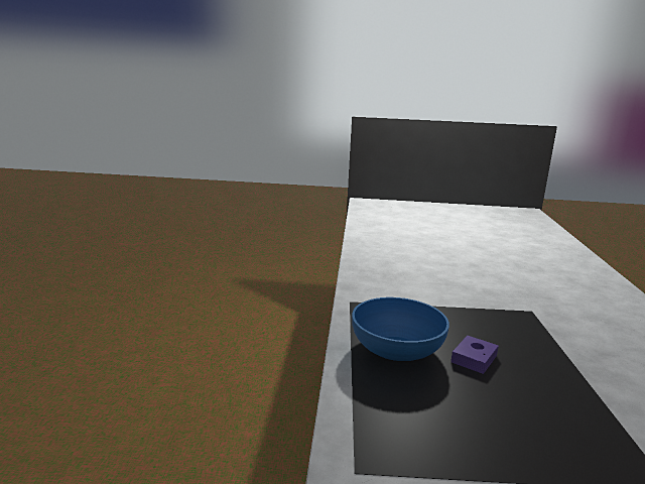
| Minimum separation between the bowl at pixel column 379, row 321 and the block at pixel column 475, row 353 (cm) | 2.4cm |
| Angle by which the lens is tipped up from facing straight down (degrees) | 71° |
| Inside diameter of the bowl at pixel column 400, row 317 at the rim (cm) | 18.1cm |
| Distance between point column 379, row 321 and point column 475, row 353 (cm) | 20.8cm |
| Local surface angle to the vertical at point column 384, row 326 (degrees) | 52° |
